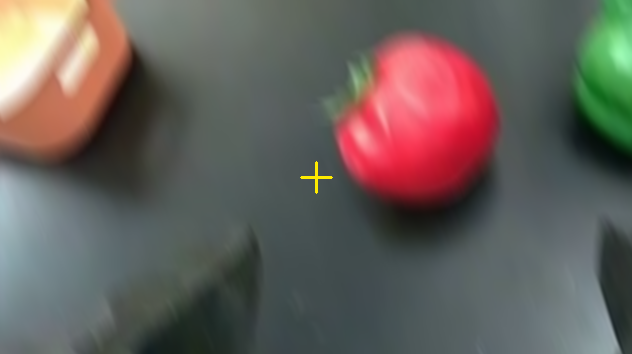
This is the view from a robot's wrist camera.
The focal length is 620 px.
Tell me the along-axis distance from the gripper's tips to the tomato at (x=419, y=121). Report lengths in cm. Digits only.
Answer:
12.7
